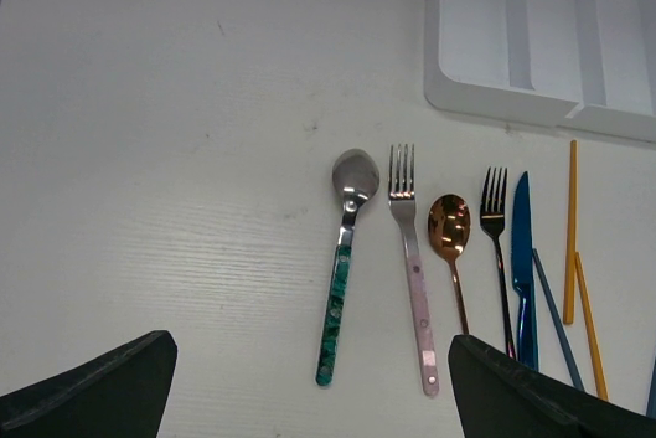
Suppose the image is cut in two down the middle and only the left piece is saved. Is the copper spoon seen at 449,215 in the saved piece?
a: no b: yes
a: no
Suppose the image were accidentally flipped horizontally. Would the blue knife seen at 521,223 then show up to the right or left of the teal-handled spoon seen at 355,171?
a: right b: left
b: left
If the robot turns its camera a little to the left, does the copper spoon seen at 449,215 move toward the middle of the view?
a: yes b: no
b: no
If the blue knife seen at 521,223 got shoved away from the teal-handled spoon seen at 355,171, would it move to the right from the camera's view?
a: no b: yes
b: yes
